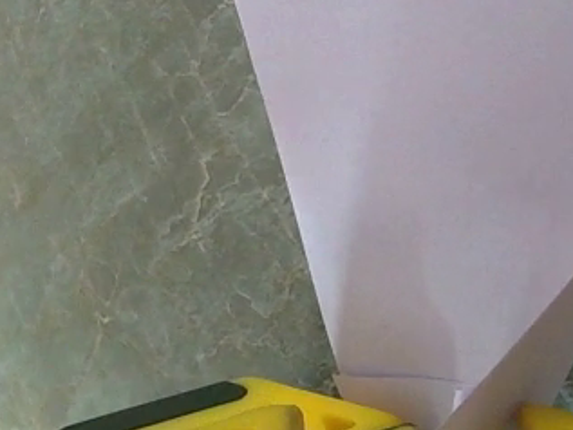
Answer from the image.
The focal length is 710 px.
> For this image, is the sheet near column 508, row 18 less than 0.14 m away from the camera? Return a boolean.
true
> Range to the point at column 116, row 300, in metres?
0.247
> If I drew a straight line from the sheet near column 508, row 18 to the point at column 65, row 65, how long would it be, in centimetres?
16.3
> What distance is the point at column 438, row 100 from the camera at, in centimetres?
11.7
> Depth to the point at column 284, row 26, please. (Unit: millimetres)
143
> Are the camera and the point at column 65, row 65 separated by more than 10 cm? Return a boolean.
true
